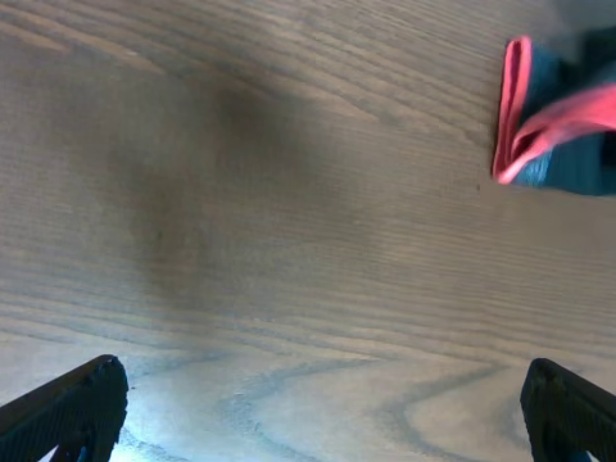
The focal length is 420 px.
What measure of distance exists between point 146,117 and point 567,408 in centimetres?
27.8

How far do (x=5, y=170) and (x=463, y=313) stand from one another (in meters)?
0.327

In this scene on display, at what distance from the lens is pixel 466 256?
33.3 centimetres

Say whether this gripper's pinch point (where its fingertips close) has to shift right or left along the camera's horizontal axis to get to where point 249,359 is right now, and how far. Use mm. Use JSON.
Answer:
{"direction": "left", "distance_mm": 39}

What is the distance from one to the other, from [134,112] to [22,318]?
143mm

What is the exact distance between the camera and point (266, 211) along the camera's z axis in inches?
11.49

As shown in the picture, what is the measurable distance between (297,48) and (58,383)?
294 mm

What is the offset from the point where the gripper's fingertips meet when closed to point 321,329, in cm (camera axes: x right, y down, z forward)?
(0.8, 3.4, 19.5)

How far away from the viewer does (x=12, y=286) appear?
242 mm

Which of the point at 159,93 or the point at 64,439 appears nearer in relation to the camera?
the point at 64,439

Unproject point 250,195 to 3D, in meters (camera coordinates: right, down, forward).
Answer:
(-0.039, -0.024, 0.291)

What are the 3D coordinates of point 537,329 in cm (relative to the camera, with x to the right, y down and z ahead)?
(19.2, 8.2, 34.1)

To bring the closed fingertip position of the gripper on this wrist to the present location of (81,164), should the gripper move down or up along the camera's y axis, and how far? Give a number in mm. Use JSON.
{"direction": "up", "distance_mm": 75}

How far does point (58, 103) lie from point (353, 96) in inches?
8.04

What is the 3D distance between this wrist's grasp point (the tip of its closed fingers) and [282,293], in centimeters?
19.2

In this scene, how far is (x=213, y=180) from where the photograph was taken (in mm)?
285

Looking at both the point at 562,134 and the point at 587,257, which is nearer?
the point at 562,134

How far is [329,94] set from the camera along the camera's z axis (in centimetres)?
32.0

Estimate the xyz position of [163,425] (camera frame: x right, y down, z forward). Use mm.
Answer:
(-87, 118, 253)

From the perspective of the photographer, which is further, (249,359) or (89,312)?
(249,359)

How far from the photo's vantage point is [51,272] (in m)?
0.249

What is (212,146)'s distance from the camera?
288 mm

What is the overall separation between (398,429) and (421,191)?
178mm

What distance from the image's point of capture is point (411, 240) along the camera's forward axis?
321 mm

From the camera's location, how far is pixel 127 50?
0.926ft

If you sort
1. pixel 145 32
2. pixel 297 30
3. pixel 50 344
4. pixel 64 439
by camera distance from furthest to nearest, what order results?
pixel 297 30, pixel 145 32, pixel 50 344, pixel 64 439

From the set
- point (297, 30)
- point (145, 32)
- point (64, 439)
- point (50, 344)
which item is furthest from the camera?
point (297, 30)
